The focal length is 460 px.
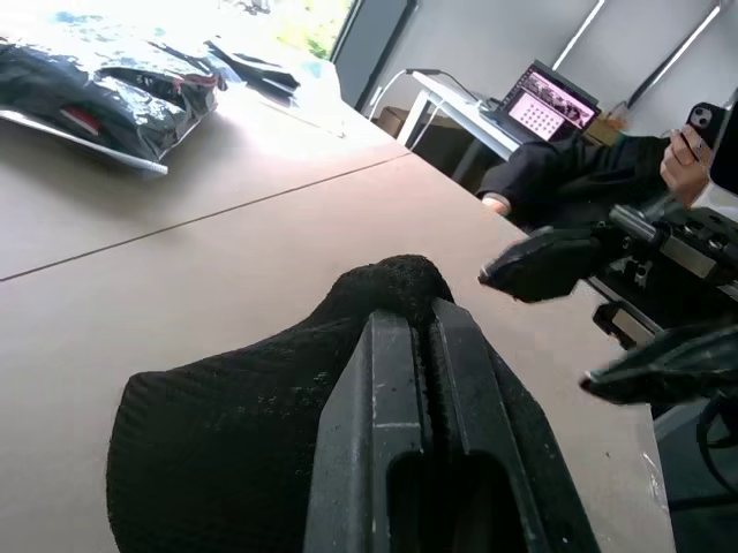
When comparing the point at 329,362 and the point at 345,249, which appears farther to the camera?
the point at 345,249

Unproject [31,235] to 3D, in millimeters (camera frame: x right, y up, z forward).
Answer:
(-167, 21, 222)

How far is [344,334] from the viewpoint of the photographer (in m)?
0.101

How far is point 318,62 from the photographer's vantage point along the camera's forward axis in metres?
0.630

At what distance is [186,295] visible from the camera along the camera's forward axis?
0.247 metres

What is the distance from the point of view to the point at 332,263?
342 millimetres

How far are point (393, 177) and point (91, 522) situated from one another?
46.2 cm

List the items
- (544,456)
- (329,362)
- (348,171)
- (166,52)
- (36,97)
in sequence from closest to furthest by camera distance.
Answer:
(544,456) < (329,362) < (36,97) < (166,52) < (348,171)

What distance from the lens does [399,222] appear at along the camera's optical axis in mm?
455

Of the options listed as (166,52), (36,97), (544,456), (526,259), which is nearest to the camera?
(544,456)

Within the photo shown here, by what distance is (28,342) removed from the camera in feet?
0.602

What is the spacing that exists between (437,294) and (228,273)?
205mm

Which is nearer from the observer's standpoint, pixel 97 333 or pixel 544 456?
pixel 544 456

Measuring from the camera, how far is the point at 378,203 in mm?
464

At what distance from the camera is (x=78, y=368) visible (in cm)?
18.7

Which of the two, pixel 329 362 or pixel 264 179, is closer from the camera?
pixel 329 362

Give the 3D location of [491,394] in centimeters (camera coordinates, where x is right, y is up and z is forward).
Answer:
(1.8, -1.7, 6.6)

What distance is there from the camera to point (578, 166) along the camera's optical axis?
109.7 centimetres

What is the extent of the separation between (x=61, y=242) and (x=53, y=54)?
131mm

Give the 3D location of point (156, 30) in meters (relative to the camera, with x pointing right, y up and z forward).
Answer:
(-0.178, 0.208, 0.376)

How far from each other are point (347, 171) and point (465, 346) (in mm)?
435

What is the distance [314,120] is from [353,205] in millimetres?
169

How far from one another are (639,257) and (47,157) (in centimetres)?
32.1
